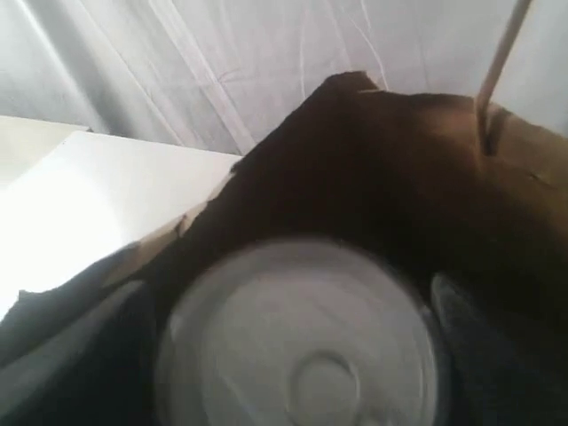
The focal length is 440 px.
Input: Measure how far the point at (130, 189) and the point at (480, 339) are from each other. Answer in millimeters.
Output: Approx. 653 millimeters.
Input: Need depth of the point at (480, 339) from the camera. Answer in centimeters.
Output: Approx. 9.2 centimeters.
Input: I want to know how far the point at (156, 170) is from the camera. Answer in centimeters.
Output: Approx. 70.0 centimeters.
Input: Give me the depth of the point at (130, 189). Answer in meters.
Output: Approx. 0.682 meters.
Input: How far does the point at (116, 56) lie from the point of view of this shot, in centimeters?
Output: Approx. 80.2 centimeters.
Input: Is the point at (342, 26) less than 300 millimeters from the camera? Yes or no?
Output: No.
